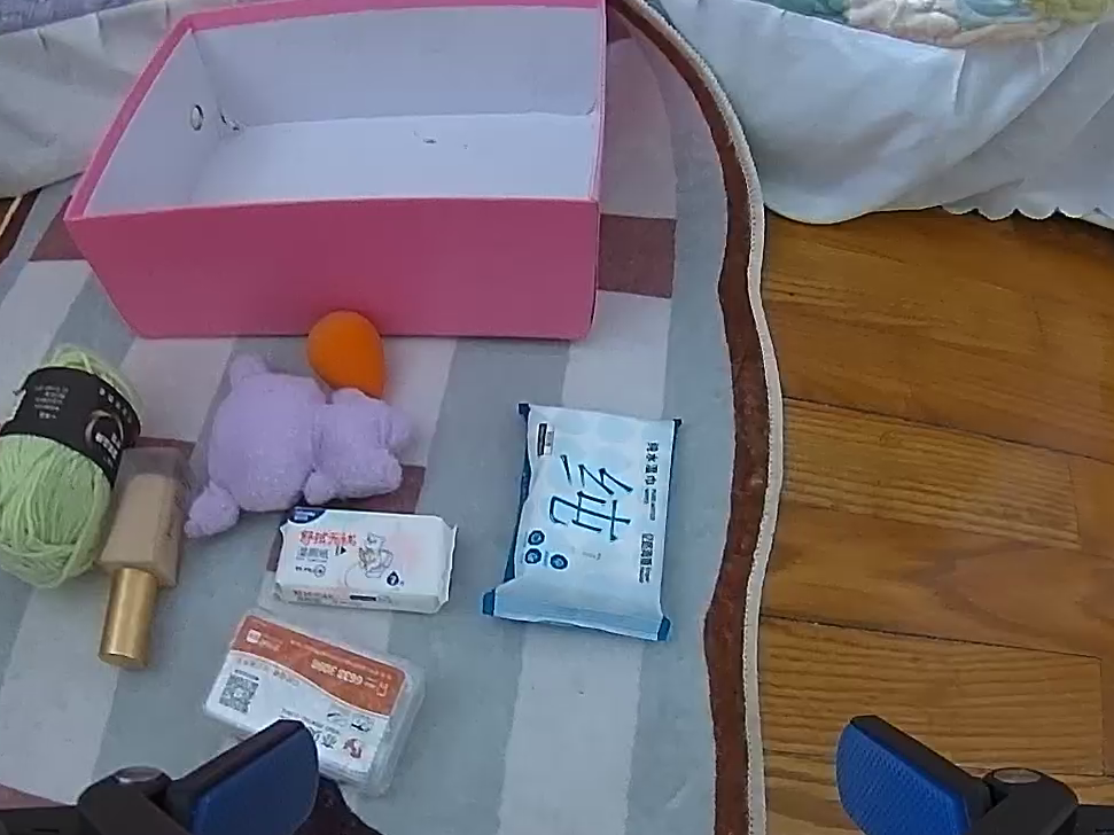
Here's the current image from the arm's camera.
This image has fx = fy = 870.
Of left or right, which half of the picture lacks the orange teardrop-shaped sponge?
Right

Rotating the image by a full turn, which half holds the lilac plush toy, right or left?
Left

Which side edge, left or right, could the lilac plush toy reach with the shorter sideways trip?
Left

